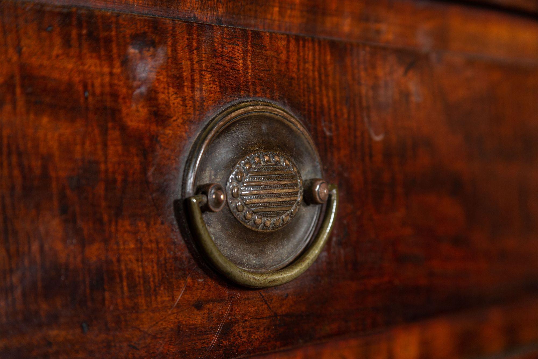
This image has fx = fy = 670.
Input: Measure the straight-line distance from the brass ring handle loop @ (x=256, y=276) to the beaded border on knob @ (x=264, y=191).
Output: ~2.8 cm
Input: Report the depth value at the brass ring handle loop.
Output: ~21.8 cm
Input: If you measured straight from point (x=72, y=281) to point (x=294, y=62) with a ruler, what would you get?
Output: ~10.7 cm
